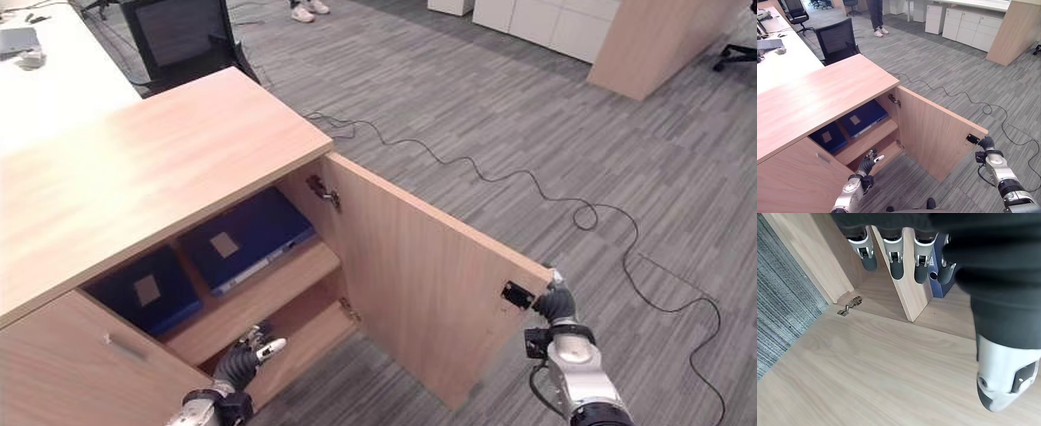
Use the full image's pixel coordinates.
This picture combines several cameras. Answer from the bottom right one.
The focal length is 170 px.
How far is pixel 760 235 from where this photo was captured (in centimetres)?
53.4

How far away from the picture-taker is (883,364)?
1.405 feet

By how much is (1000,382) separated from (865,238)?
0.131 metres

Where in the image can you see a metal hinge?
(849, 305)

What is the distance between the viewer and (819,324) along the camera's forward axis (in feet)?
2.111

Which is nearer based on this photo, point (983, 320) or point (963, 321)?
point (983, 320)

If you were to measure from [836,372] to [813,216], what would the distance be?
487mm

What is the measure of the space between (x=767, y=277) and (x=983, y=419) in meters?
0.694

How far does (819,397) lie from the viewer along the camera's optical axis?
1.464 feet

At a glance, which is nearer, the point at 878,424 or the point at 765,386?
the point at 878,424

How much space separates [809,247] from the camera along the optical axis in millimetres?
585

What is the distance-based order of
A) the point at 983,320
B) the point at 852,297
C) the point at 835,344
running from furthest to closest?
the point at 852,297, the point at 835,344, the point at 983,320

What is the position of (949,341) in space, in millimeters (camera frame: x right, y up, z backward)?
(120, -50, -395)

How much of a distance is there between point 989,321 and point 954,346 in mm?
339

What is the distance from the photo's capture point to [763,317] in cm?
58.2

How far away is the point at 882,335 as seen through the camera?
1.596 feet

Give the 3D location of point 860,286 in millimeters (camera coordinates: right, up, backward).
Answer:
(-150, 133, -698)

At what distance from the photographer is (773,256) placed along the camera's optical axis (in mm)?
568
